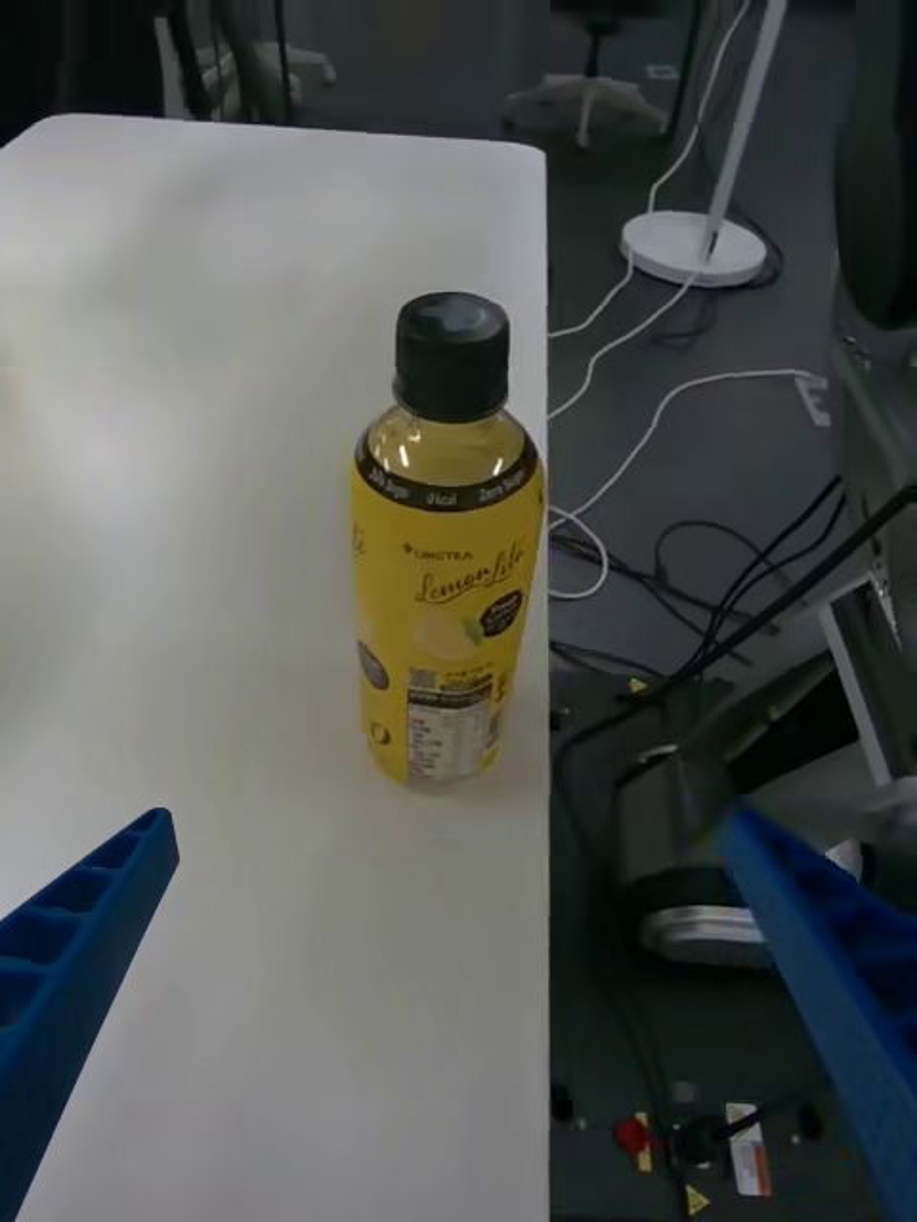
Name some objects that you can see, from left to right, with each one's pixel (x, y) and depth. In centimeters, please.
- black cable: [195, 98], 157.2 cm
- yellow beverage bottle: [447, 487], 21.0 cm
- black cable: [574, 547], 151.1 cm
- black cable: [581, 655], 133.3 cm
- office chair: [600, 20], 264.5 cm
- black cable: [623, 997], 75.1 cm
- black cable: [684, 75], 317.4 cm
- black cable: [705, 319], 213.5 cm
- black cable: [772, 568], 149.1 cm

